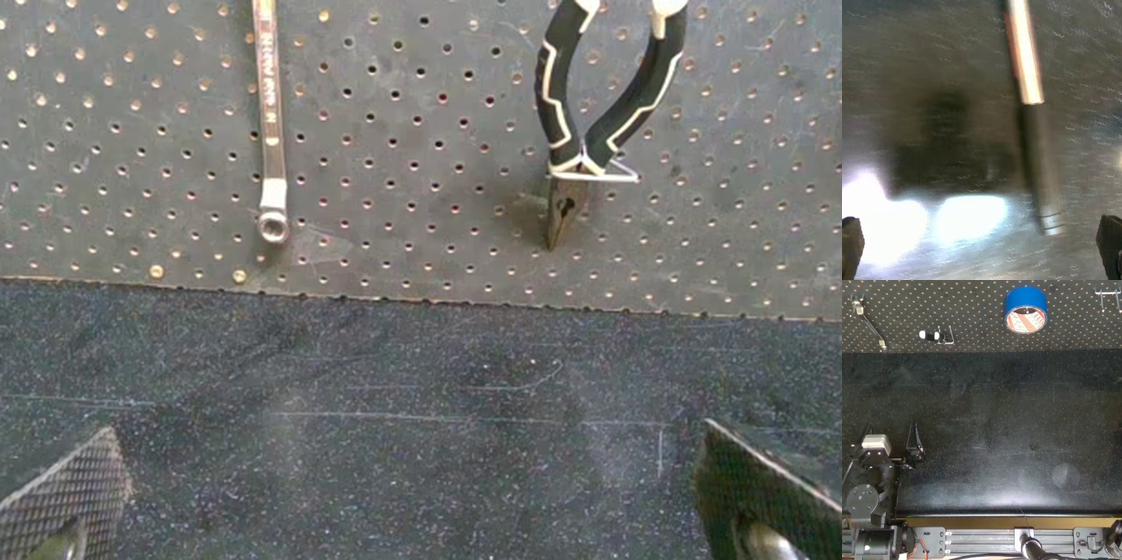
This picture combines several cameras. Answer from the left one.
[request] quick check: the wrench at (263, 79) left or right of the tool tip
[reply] left
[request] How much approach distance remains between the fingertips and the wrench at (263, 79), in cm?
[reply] 24.6 centimeters
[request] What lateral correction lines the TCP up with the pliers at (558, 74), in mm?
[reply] right by 60 millimeters
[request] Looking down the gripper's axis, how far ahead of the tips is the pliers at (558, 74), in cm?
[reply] 20.2 centimeters
